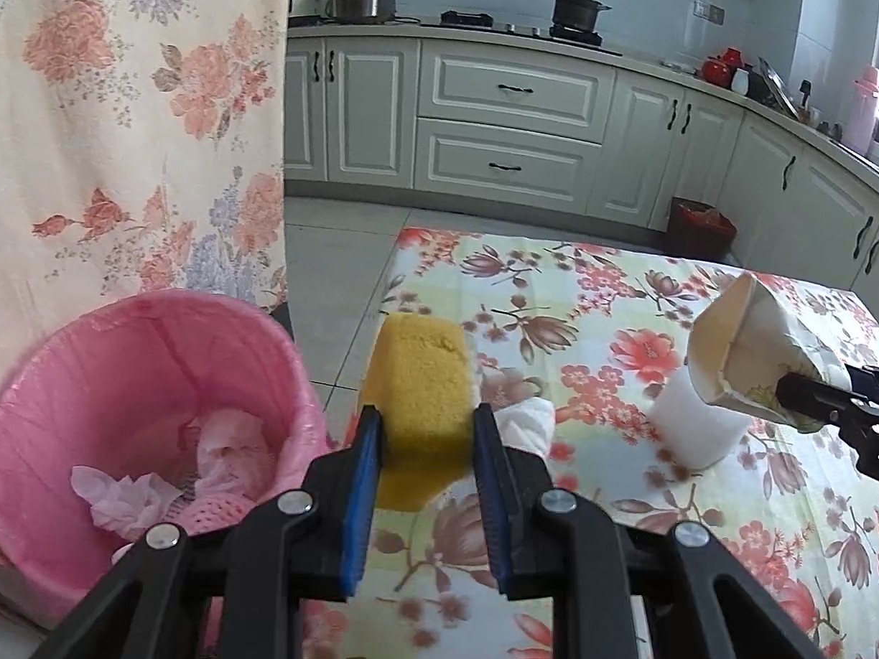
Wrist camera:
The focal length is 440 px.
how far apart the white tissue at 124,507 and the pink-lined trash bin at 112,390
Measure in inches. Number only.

4.0

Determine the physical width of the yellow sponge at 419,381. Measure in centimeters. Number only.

2.5

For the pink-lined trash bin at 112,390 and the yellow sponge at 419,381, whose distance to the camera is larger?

pink-lined trash bin

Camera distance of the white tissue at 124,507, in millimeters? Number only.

283

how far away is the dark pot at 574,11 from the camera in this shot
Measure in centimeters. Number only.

143.6

